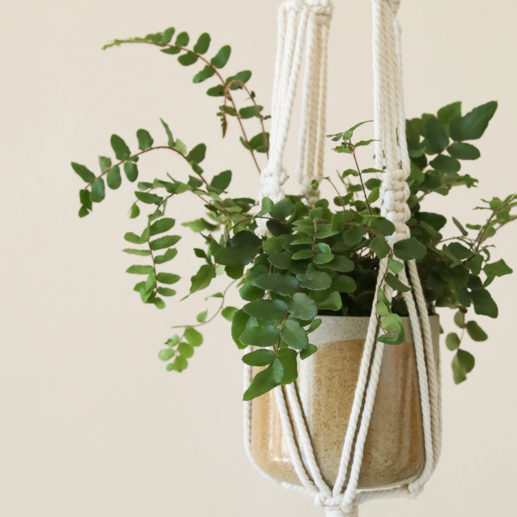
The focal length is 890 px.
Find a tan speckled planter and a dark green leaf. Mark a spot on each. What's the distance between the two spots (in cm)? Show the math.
Tan speckled planter: at (336, 404), depth: about 66.0 cm
Dark green leaf: at (473, 122), depth: about 74.5 cm
Difference across the image: about 25.3 cm
Depth difference = 74.5 - 66.0 = 8.5 cm
Distance = sqrt(difference across the image^2 + depth difference^2) = sqrt(25.3^2 + 8.5^2) = 26.7 cm
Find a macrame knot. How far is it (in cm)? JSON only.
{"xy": [395, 202], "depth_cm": 66.3}
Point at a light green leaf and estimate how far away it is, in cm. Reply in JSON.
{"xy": [278, 283], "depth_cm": 61.7}
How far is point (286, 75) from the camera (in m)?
0.72
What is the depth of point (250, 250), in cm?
66.3
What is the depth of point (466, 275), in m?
0.71
